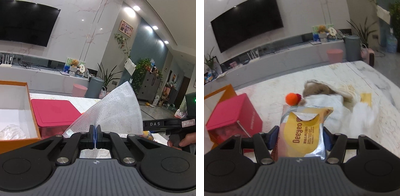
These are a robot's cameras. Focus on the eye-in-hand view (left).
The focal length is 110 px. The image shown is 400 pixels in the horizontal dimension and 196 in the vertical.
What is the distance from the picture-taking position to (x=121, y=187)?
4.0 centimetres

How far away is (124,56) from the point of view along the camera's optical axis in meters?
2.589

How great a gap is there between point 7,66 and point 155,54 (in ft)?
13.037

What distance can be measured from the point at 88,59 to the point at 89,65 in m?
0.122

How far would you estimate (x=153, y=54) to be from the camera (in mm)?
3196

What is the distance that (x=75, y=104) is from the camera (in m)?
0.607

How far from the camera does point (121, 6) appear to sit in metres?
1.922

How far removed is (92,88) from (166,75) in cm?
392.2

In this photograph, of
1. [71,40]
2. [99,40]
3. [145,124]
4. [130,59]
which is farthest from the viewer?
[130,59]

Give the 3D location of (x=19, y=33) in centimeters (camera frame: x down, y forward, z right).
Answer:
(-96.9, 116.3, -115.5)

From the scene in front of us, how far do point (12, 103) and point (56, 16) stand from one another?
1683 mm

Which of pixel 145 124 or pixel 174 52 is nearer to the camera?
pixel 145 124

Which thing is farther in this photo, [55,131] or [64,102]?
[64,102]

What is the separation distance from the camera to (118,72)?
262.4 centimetres

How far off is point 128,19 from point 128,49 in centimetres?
78.0

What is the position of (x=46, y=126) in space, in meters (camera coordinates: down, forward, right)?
(0.050, 0.181, -0.092)

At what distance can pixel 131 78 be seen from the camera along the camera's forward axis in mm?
2889

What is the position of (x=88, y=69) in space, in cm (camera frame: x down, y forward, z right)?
(-57.6, 223.2, -19.8)

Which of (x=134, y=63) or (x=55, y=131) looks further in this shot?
(x=134, y=63)

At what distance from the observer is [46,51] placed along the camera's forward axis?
5.341 ft

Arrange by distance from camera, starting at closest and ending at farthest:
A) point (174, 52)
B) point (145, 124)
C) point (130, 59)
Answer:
1. point (145, 124)
2. point (130, 59)
3. point (174, 52)

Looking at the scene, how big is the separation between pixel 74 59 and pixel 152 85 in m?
2.591

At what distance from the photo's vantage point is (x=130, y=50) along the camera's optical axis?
2602 millimetres
